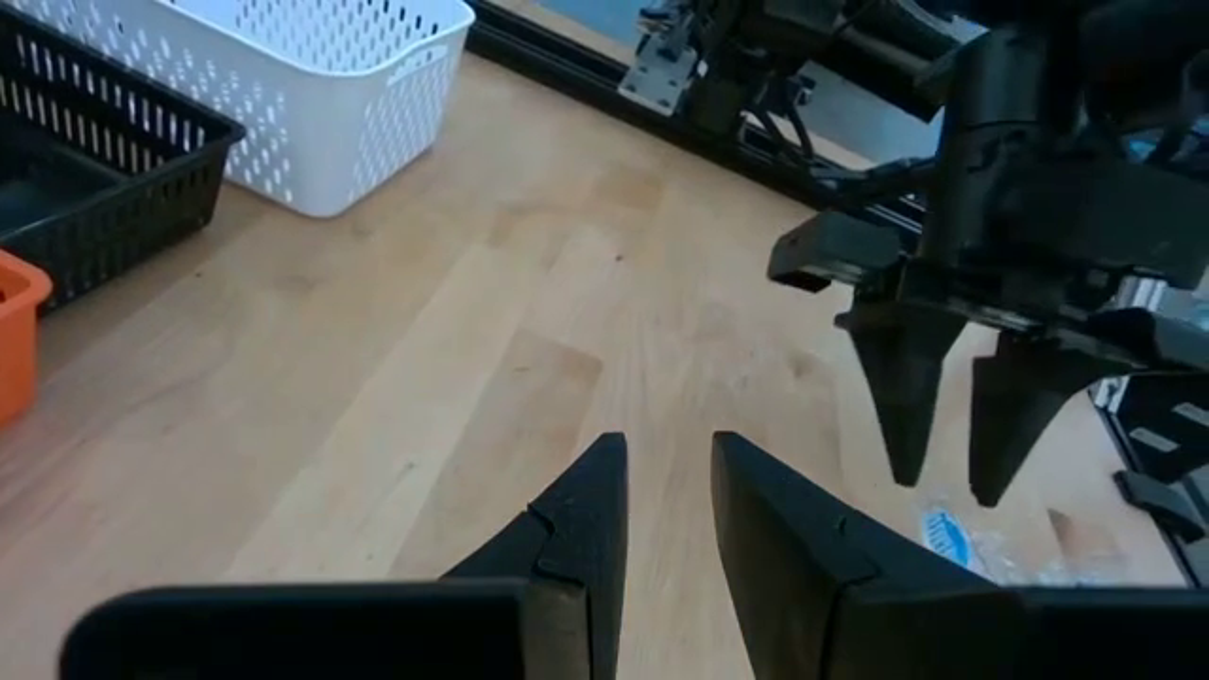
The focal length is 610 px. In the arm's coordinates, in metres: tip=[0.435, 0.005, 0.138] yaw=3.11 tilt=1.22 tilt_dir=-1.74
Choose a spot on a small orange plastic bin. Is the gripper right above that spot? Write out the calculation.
Small orange plastic bin: at (23, 280)
Going straight down, the gripper lands: below the picture
Offset right in the picture ≈ -0.167 m
Offset up in the picture ≈ 0.078 m
Picture right, in the arm's axes = (cos(yaw), sin(yaw)) = (cos(3.11), sin(3.11)) = (-1.000, 0.032)
Picture up, in the arm's axes = (-sin(yaw), cos(yaw)) = (-0.032, -1.000)
Move = offset right · picture right + offset up · picture up = -0.167 · (-1.000, 0.032) + 0.078 · (-0.032, -1.000) = (0.165, -0.083) m
New position = tip + move = (0.435, 0.005) + (0.165, -0.083) = (0.600, -0.078) m
Distance to move = √(0.165² + (-0.083)²) = 0.185 m
Lined up (within 0.02 m)? 0.185 ≥ 0.02, so no
